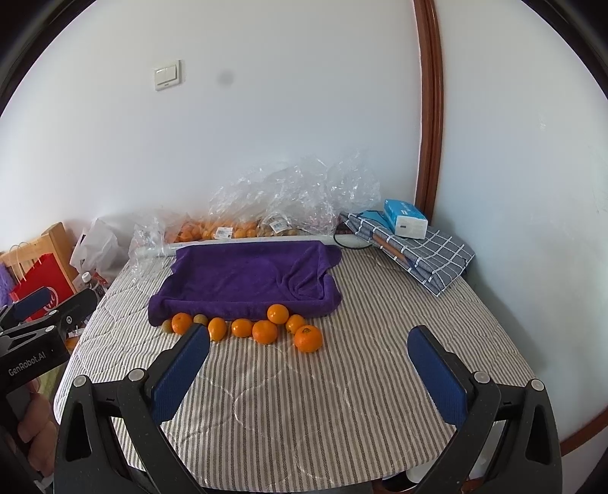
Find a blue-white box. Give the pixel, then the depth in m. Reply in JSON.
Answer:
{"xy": [405, 224], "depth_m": 0.548}

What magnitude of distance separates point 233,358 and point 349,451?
0.219 metres

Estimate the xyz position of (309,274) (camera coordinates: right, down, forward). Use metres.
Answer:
(0.002, 0.033, 0.487)

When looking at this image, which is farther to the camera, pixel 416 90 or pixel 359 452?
pixel 416 90

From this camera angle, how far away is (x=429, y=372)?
8.3cm

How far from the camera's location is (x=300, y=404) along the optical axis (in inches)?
10.52

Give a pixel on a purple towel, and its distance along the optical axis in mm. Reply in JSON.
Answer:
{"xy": [247, 279], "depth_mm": 483}

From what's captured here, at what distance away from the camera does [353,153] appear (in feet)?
2.122

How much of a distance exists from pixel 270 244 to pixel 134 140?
1.875 feet

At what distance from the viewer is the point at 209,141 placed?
574 millimetres

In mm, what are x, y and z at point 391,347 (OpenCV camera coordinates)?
(133, 142, 338)

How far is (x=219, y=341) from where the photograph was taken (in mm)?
354

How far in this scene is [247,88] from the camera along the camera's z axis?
510mm

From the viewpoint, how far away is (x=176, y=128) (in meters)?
0.532

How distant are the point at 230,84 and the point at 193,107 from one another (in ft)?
0.408

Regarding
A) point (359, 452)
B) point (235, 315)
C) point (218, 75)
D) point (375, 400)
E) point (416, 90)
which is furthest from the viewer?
point (416, 90)

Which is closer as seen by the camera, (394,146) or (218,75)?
(218,75)

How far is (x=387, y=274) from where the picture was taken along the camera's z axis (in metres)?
0.497
